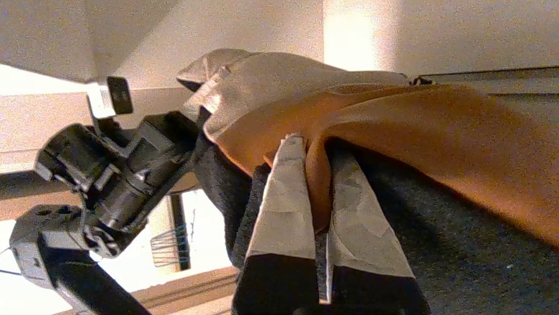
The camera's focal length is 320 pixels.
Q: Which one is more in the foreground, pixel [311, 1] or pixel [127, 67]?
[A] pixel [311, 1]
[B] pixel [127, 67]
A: B
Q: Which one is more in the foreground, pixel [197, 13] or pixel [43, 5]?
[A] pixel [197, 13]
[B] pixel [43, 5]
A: B
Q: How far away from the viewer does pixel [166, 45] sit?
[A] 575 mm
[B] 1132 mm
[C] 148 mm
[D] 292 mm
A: A
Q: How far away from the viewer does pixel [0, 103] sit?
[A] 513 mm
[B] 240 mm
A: A
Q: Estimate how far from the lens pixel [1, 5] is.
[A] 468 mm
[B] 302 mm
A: A
